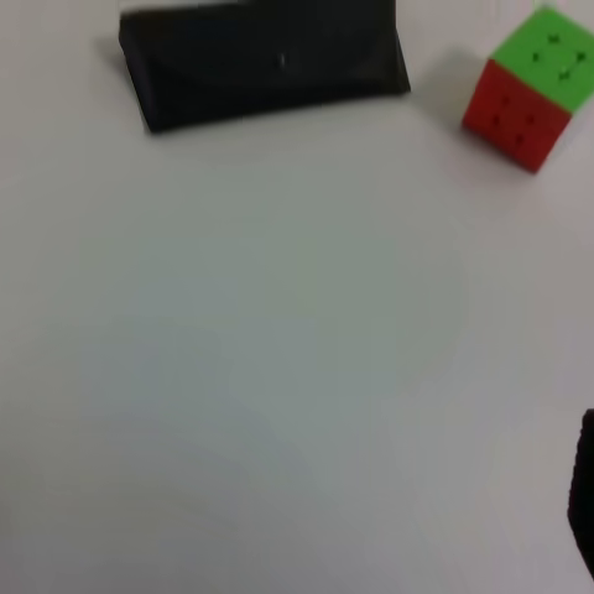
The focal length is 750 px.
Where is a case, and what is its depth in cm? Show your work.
Pixel: (264, 63)
Opposite edges: (130, 74), (397, 31)
Apparent size = √((397 - 130)² + (74 - 31)²) = 270 px
Physical size ≈ 14.8 cm
Depth = focal length × physical size / apparent size = 750 × 14.8 / 270 = 41.1 cm
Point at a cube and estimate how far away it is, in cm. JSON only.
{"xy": [542, 83], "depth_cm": 36.3}
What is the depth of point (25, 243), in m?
0.379
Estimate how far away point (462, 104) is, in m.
0.421
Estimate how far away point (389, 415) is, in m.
0.344
